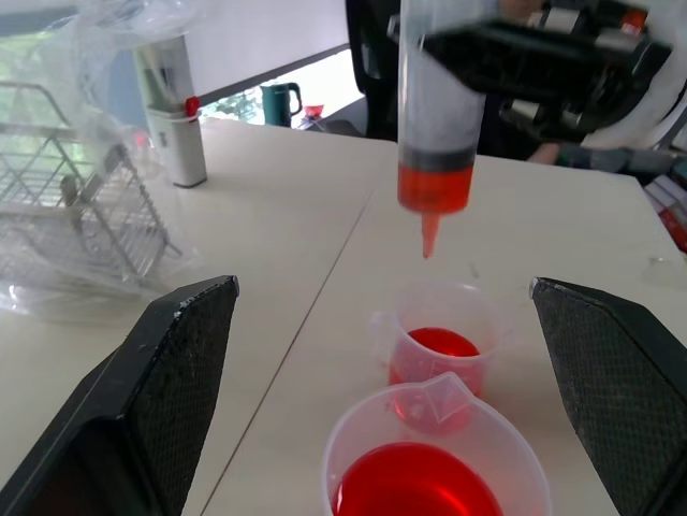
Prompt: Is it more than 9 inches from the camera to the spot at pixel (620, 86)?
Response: no

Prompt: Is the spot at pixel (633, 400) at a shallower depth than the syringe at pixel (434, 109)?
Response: yes

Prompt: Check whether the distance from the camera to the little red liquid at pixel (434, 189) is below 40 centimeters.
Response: yes

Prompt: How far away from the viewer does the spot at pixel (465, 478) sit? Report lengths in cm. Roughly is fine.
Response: 23 centimeters

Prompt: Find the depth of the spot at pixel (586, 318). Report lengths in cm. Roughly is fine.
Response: 8 centimeters

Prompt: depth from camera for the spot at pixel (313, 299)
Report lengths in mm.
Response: 414 millimeters

